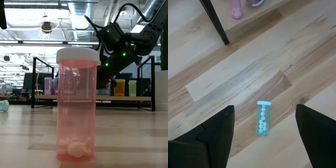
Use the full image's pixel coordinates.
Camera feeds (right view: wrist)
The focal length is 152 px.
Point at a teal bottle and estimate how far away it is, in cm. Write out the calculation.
Location: (262, 123)
Edges: (263, 136), (264, 101)
Size in the image = sqrt((264 - 263)^2 + (136 - 101)^2) = 35 px
Actual size: about 6.6 cm
Depth = focal length * actual size / size in the image = 152 * 6.6 / 35 = 28.7 cm
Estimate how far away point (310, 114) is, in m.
0.09
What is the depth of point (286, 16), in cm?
34.7
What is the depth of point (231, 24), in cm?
29.9
